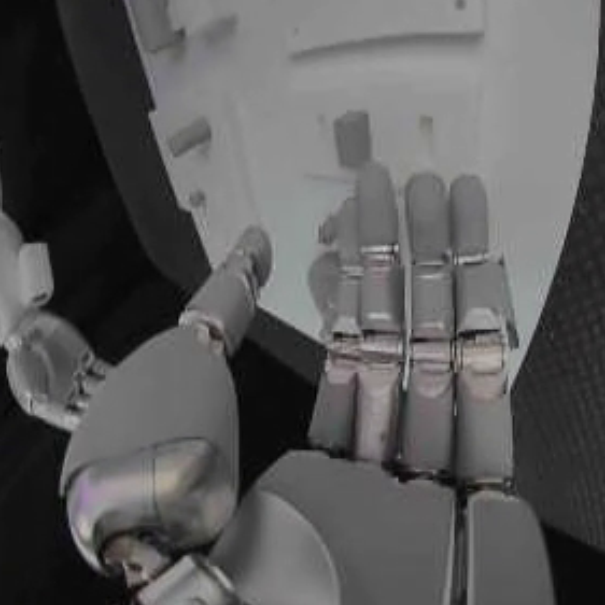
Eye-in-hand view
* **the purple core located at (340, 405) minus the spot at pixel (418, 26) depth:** not found
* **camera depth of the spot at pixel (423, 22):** 9.7 centimeters
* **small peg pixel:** (352, 136)
